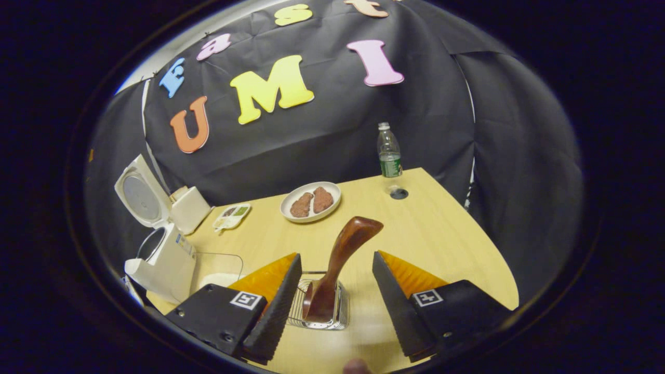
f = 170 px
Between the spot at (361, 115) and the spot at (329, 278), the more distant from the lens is the spot at (361, 115).
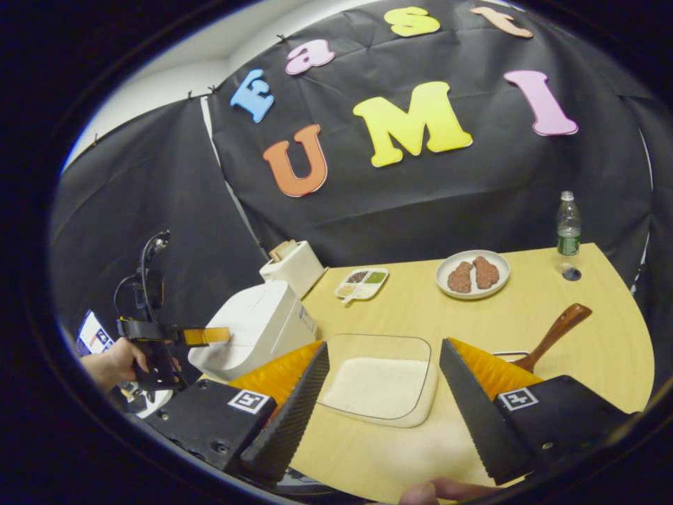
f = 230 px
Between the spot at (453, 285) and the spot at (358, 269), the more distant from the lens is the spot at (358, 269).
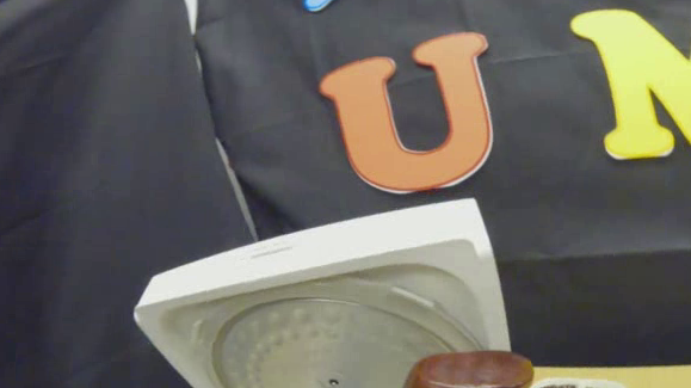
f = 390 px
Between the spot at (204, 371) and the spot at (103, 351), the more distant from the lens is the spot at (103, 351).
